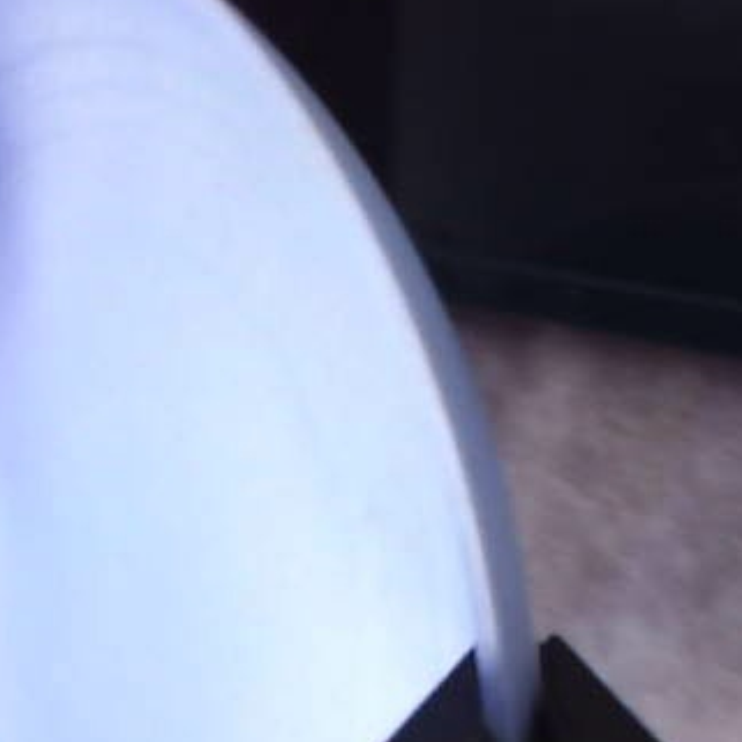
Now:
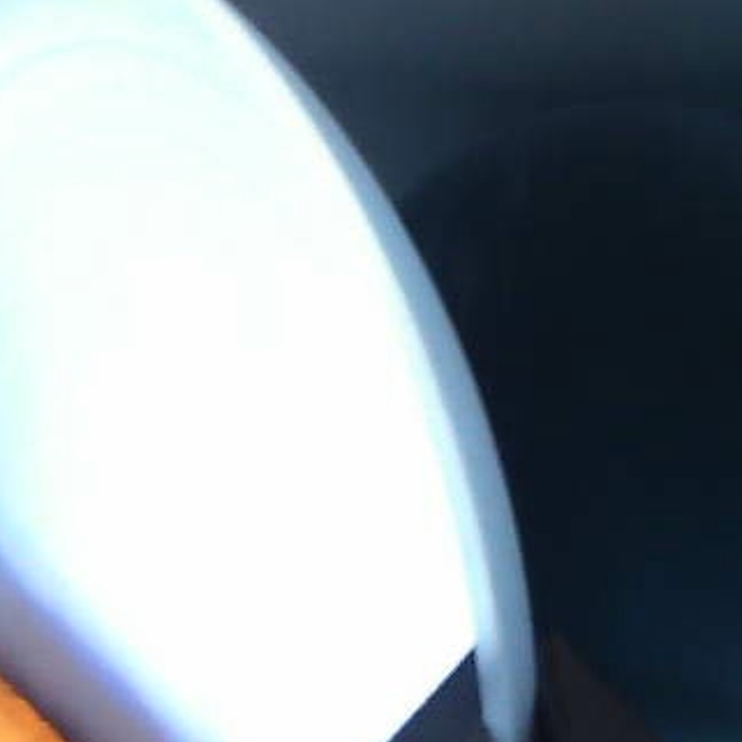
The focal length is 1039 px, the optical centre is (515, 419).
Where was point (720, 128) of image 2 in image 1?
out of view
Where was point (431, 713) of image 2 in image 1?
on the gripper
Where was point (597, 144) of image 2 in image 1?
out of view
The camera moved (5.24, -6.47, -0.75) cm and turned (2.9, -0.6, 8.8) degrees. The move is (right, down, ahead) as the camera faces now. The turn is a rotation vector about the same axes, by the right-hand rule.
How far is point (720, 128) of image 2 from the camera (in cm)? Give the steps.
In image 1: out of view, so can't triangulate
Estimated depth ≈ 17.4 cm
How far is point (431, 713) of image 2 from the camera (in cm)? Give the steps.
In image 1: it moves with the camera, so can't triangulate
Estimated depth ≈ 10.0 cm
